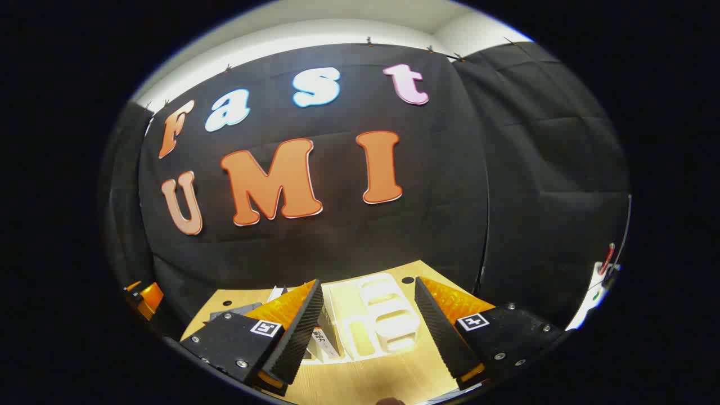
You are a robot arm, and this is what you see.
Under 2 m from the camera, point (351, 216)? Yes
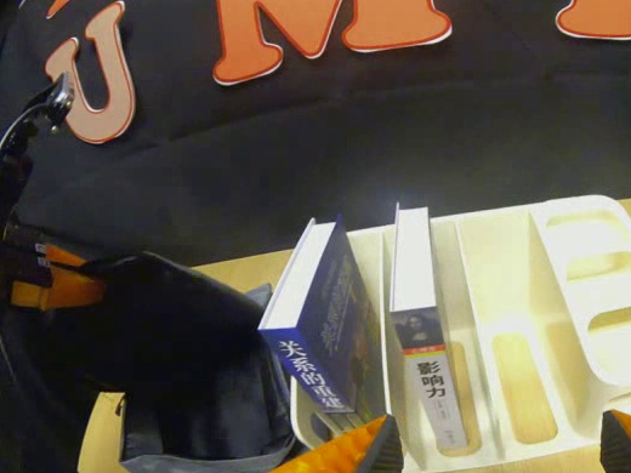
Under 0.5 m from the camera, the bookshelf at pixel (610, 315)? Yes
